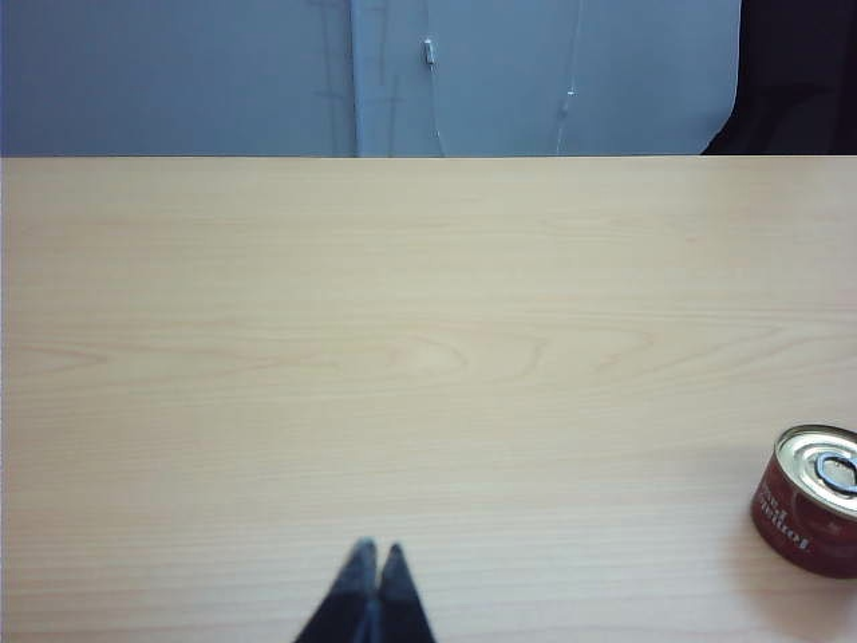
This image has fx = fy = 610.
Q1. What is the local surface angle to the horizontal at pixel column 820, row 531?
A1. about 88 degrees

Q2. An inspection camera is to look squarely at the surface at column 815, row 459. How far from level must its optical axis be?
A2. about 89 degrees

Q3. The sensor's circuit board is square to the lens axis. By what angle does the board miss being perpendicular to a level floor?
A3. about 32 degrees

